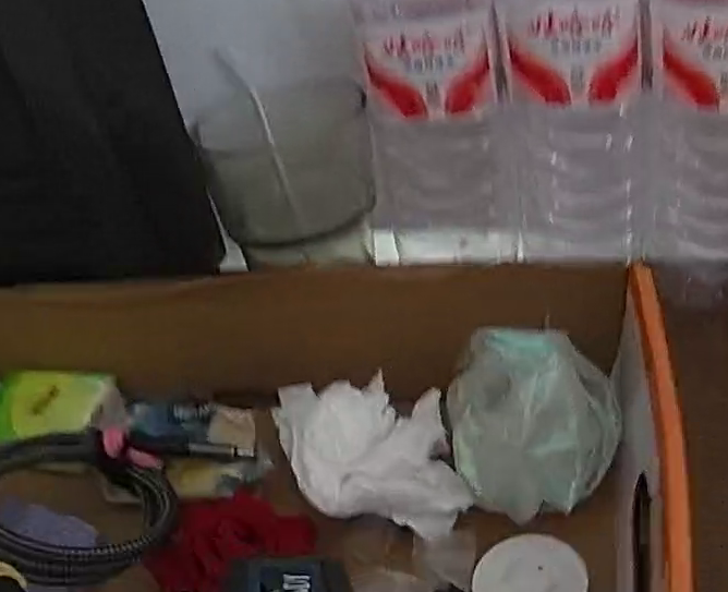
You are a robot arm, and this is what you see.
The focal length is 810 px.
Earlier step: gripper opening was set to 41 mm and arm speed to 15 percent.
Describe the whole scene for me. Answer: An open cardboard box with an orange edge holds a mix of items, including a coiled cable, crumpled white tissue, a red cloth-like item and a bunched-up pale green plastic bag. Behind it are clear plastic bottles with red and white labels and a see-through container with a thin white stick or straw. Something large and black fills the upper left.
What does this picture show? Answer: It shows an open cardboard box of assorted small items, with labelled clear plastic bottles standing behind it.
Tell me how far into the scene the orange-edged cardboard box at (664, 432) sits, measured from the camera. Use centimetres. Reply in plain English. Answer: Estimated at 22.6 centimetres.
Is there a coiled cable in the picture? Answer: Yes, there is.
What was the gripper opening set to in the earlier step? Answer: The gripper opening was set to 41 mm.
